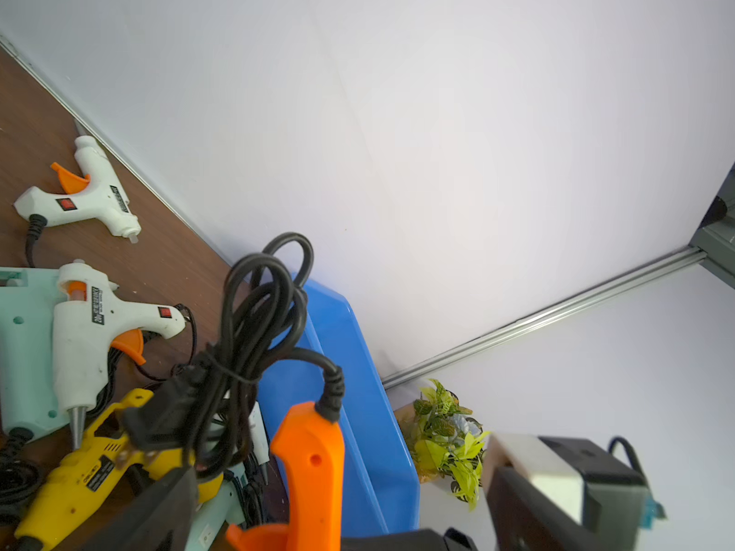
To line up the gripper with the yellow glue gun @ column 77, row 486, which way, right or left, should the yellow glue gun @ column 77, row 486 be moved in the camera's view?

right

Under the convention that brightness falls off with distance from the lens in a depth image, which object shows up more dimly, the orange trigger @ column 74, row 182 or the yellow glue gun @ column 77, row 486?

the orange trigger

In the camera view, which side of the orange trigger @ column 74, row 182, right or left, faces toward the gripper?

right

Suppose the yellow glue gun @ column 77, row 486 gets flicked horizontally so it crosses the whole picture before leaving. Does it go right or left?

right

